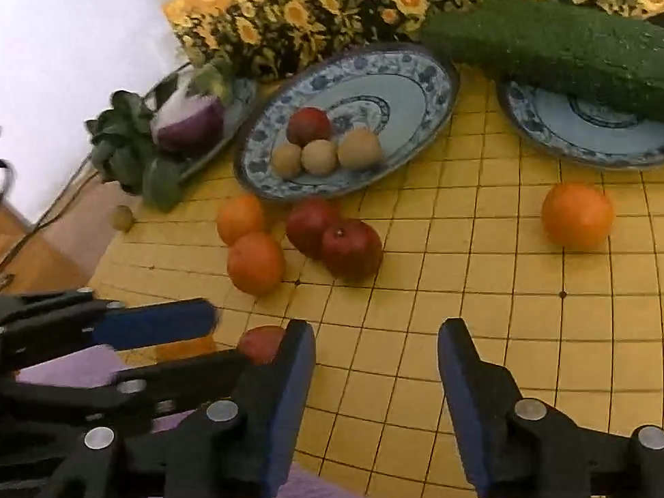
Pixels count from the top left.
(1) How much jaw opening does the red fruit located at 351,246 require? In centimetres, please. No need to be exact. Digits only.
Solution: 3
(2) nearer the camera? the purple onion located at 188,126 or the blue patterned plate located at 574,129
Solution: blue patterned plate
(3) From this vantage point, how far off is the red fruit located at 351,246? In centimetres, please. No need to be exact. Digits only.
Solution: 20
